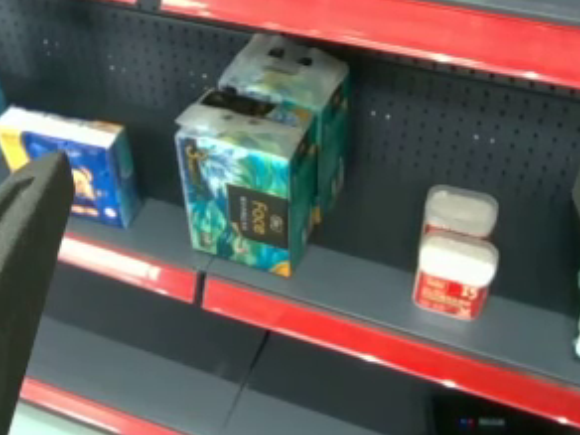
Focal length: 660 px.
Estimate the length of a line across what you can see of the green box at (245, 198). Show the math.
Physical size: about 19.5 cm
Endpoints: (245, 96), (245, 263)
Size in pixels = 263 - 96 = 167 px
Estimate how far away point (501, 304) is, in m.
0.755
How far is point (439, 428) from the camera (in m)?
0.986
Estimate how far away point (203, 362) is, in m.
1.058
